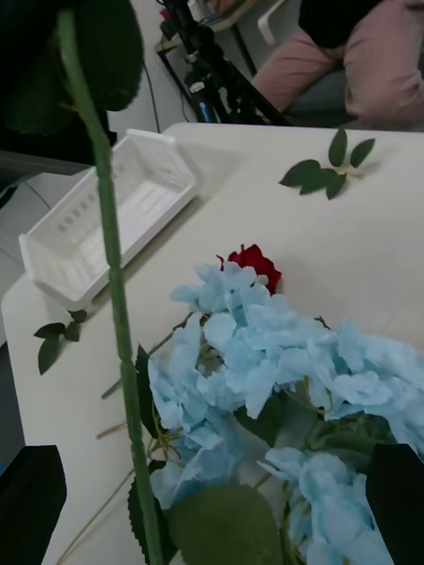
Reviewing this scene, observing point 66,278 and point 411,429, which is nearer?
point 411,429

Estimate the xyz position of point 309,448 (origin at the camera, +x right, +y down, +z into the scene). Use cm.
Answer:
(8.6, 13.8, 29.0)

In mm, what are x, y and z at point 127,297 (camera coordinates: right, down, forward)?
(-144, 24, 630)

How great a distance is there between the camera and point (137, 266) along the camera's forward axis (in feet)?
2.22

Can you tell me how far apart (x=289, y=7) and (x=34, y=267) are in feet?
4.65

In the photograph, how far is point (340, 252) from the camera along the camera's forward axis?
0.43 meters

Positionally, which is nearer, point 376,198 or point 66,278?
point 376,198

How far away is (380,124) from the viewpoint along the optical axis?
110.9 cm

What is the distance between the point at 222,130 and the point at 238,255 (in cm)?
50.7

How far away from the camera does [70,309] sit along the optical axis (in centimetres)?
64.5

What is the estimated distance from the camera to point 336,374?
0.858 ft

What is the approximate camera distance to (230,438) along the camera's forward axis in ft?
1.15

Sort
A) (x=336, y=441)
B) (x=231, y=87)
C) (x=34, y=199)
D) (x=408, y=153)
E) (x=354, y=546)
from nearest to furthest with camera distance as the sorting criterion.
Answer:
(x=354, y=546) → (x=336, y=441) → (x=408, y=153) → (x=231, y=87) → (x=34, y=199)

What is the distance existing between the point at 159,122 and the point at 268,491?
2511 mm

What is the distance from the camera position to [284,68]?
133.7 centimetres

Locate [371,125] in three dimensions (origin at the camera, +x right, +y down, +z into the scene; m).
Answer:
(0.537, -0.518, 1.127)

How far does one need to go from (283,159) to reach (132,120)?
78.94 inches

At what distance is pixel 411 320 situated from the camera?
0.34 metres

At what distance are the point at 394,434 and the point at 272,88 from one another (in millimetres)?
1467

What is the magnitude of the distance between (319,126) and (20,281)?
1.25m

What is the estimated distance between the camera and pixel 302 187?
54.4 cm

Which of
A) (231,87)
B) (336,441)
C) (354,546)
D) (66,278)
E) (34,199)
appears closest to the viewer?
(354,546)

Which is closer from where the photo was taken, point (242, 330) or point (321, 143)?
point (242, 330)
